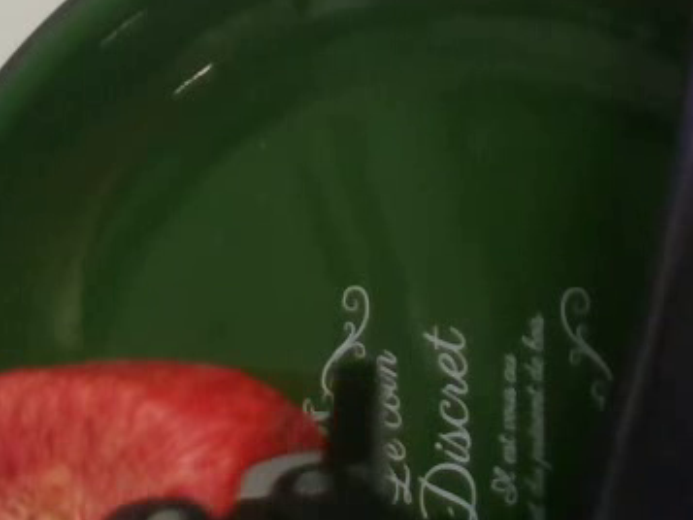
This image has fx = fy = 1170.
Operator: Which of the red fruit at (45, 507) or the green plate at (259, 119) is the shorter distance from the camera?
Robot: red fruit
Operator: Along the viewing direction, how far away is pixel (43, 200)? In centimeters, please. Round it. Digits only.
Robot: 23
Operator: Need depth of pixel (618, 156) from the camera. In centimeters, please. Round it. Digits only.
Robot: 22
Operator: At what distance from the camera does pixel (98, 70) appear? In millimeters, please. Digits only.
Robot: 227
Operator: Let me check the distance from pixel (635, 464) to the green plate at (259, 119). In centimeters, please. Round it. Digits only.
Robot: 11
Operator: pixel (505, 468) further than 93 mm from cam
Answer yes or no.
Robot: Yes
